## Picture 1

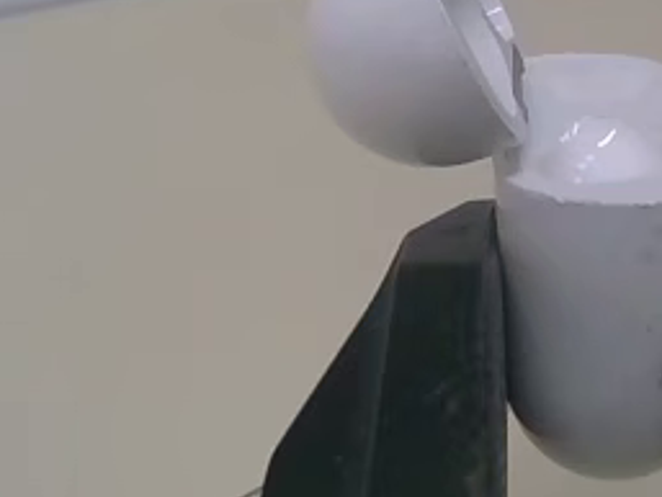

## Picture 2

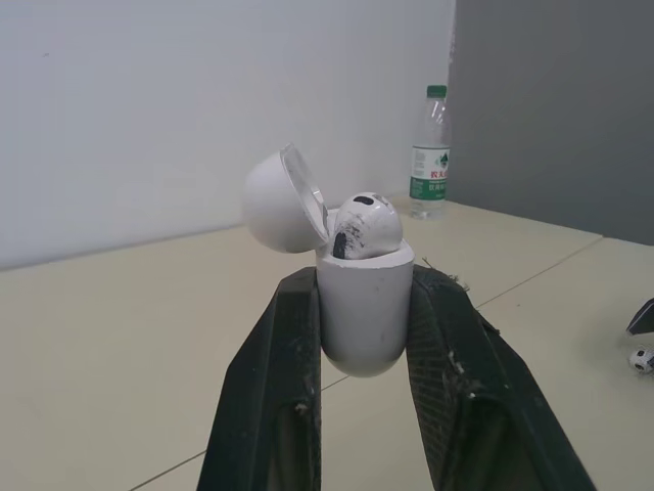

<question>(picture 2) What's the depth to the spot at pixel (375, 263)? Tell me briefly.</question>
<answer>7.7 centimeters.</answer>
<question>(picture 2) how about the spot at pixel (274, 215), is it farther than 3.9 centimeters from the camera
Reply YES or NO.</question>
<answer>YES.</answer>
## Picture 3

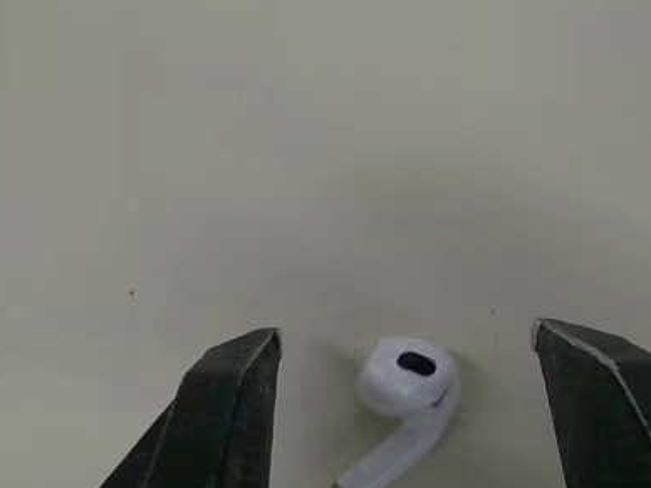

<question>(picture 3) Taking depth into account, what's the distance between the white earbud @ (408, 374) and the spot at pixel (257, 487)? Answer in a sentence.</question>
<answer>It's about 3.8 centimeters.</answer>
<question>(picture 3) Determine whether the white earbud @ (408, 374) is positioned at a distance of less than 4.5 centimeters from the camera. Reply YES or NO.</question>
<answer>NO.</answer>
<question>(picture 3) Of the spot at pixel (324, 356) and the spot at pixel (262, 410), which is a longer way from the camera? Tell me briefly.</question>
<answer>The spot at pixel (324, 356).</answer>
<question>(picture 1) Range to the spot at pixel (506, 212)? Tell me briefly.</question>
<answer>Estimated at 8.1 centimeters.</answer>
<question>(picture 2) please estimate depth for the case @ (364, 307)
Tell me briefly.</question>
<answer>7.8 centimeters from the camera.</answer>
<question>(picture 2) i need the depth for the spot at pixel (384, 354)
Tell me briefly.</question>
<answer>Around 8.3 centimeters.</answer>
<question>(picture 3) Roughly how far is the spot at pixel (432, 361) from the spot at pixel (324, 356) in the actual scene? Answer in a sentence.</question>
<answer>My estimate is 1.9 centimeters.</answer>
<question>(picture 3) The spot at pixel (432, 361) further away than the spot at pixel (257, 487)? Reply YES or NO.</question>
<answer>YES.</answer>
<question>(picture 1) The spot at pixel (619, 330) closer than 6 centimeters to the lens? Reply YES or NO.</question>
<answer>NO.</answer>
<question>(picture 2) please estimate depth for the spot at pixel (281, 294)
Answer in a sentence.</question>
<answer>The spot at pixel (281, 294) sits about 7.8 centimeters away.</answer>
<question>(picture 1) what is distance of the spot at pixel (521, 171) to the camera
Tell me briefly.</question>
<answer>Depth: 8.0 centimeters.</answer>
